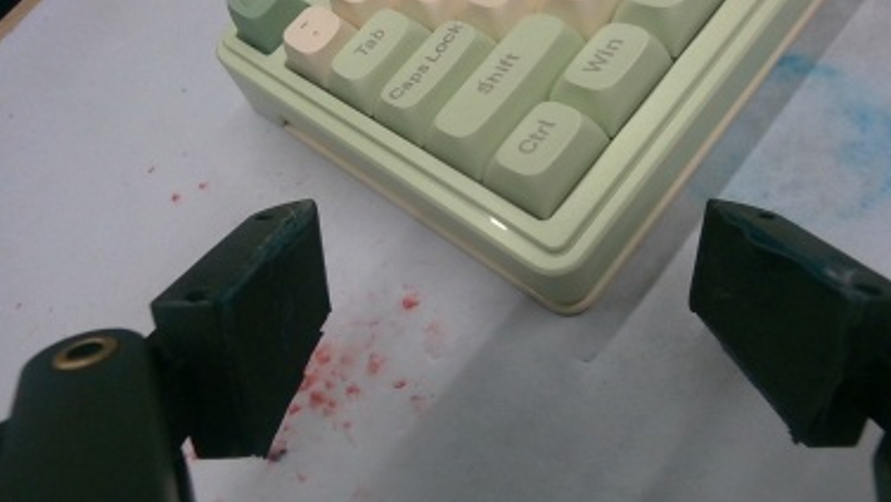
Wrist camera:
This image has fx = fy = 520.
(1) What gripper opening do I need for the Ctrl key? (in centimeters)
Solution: 2.1
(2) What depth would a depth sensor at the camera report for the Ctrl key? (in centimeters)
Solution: 10.4
